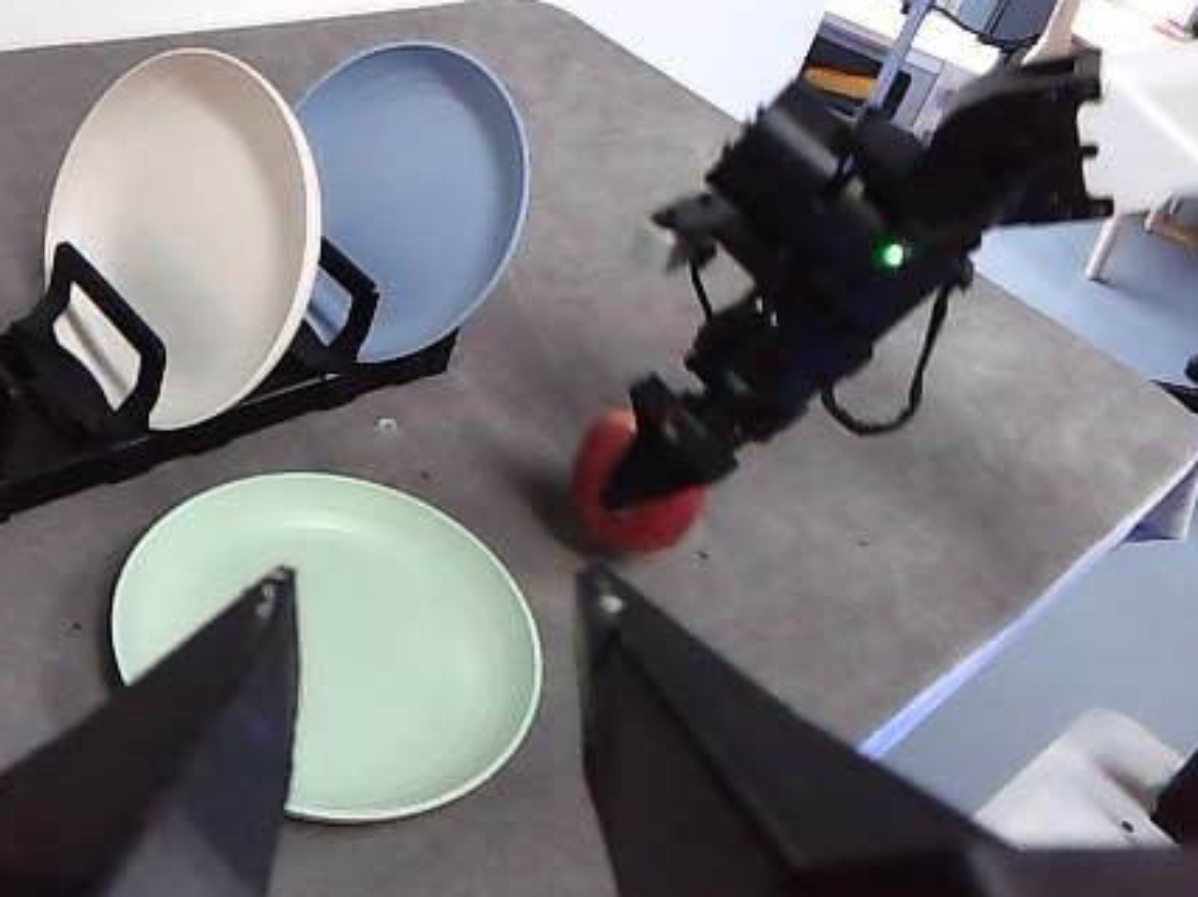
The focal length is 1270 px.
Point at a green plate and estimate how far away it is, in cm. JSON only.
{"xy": [423, 665], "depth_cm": 60.6}
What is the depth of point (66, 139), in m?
0.91
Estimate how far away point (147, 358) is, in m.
0.65
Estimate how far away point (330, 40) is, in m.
1.15
